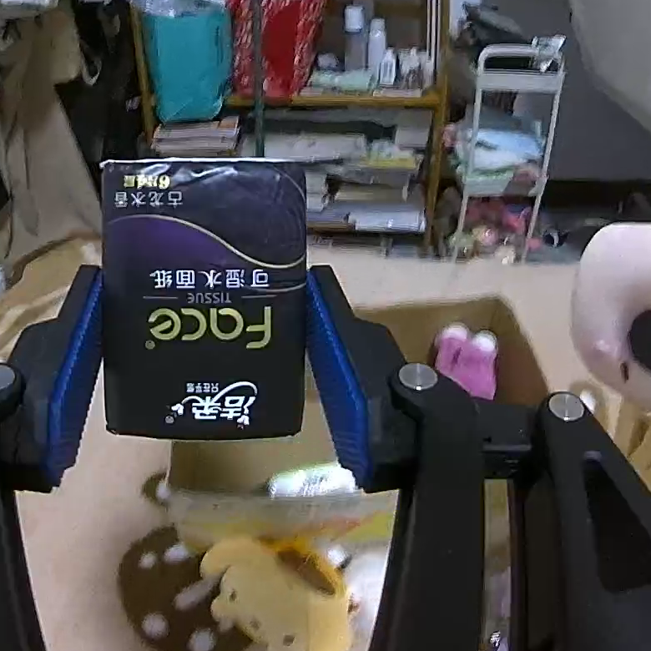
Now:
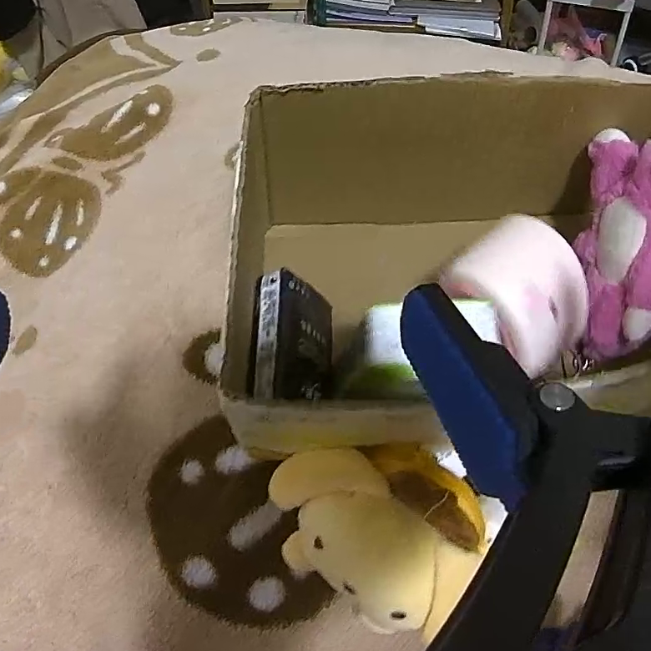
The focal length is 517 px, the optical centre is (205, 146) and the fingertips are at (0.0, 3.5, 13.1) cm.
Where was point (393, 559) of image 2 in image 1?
[280, 603]
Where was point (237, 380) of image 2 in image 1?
[182, 478]
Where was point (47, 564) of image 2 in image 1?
[46, 621]
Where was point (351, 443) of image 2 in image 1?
[255, 533]
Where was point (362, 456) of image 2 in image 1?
[261, 542]
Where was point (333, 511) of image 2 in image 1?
[242, 573]
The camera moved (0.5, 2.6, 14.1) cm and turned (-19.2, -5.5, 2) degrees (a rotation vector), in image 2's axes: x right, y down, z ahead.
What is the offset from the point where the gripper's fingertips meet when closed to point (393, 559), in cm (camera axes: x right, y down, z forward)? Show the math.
In image 1: (280, 603)
Lens distortion: too large to triangulate
Estimated depth ≈ 13.1 cm
Right of the camera ≈ 6.7 cm
Down from the camera ≈ 14.8 cm
Offset = (right, down, depth) - fingertips = (6.7, 14.8, 13.1) - (0.0, 3.5, 13.1) = (6.7, 11.3, 0.0) cm
Between the fingers? no
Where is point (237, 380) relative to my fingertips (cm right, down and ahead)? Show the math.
In image 1: (182, 478)
Lens distortion: too large to triangulate
Estimated depth ≈ 15.0 cm
Right of the camera ≈ 1.0 cm
Down from the camera ≈ 7.3 cm
Offset = (right, down, depth) - fingertips = (1.0, 7.3, 15.0) - (0.0, 3.5, 13.1) = (1.0, 3.8, 1.9) cm
Between the fingers? no
